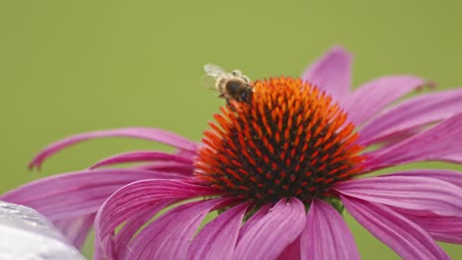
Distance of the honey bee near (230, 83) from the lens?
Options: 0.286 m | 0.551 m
0.286 m
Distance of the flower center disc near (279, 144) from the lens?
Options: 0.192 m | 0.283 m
0.283 m
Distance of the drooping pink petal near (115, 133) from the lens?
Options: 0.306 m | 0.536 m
0.306 m
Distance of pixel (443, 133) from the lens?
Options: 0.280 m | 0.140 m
0.280 m
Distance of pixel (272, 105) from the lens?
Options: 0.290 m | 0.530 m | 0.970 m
0.290 m
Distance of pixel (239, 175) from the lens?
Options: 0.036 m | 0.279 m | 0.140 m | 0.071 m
0.279 m
